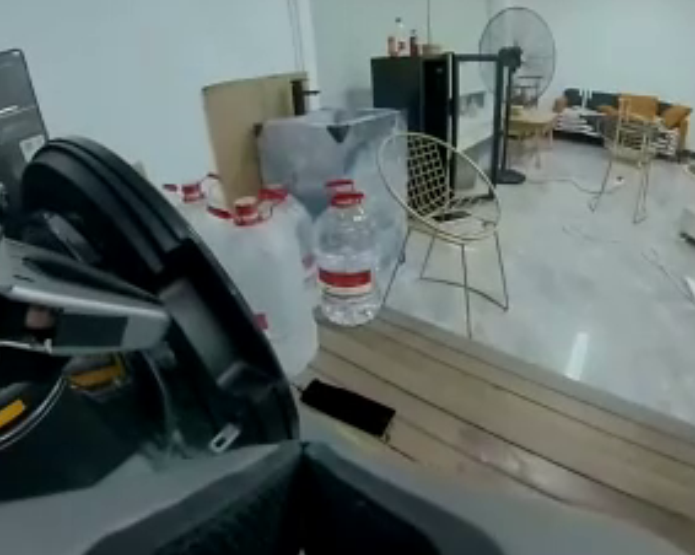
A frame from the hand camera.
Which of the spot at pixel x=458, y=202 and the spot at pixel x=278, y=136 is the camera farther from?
The spot at pixel x=458, y=202.

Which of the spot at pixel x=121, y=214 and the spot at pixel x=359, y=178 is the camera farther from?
The spot at pixel x=359, y=178.

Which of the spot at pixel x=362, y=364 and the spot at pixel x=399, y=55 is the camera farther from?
The spot at pixel x=399, y=55.

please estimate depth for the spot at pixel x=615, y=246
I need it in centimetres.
Roughly 218 cm.

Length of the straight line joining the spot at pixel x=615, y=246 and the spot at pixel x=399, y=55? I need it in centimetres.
Roughly 185 cm.

